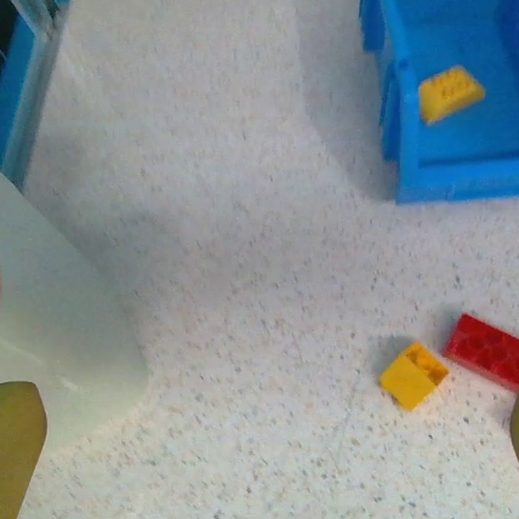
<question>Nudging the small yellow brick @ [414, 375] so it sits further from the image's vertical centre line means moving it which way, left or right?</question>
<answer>right</answer>
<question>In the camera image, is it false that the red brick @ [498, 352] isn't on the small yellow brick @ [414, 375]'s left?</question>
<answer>no</answer>
